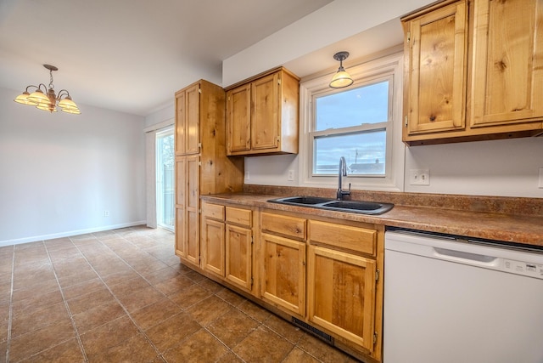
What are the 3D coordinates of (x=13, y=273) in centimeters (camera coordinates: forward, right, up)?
(251, -306, -109)

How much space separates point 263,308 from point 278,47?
245 centimetres

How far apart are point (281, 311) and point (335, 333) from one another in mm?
510

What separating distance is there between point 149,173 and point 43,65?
8.09 feet

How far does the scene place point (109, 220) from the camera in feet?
14.9

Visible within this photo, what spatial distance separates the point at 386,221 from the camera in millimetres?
1178

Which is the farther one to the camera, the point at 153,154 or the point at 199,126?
the point at 153,154

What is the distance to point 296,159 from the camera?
2.36 metres

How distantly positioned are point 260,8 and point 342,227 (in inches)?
73.9

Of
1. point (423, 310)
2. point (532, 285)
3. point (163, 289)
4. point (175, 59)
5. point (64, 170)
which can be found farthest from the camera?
point (64, 170)

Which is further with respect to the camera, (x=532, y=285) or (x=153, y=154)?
(x=153, y=154)

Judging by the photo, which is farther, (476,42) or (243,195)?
(243,195)

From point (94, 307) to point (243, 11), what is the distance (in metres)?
2.92

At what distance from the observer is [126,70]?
285 cm

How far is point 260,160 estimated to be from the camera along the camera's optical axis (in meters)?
2.69

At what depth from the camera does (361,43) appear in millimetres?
1682

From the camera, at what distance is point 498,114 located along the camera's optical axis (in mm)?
1154

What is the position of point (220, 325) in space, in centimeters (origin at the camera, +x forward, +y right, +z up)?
(168, -41, -114)

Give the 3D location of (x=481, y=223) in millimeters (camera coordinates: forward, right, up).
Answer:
(1080, 1070, -212)

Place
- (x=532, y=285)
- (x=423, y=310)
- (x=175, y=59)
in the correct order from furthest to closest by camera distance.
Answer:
1. (x=175, y=59)
2. (x=423, y=310)
3. (x=532, y=285)

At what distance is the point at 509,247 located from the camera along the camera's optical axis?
93 cm

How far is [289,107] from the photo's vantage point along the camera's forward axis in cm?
220

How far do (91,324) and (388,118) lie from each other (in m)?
2.97
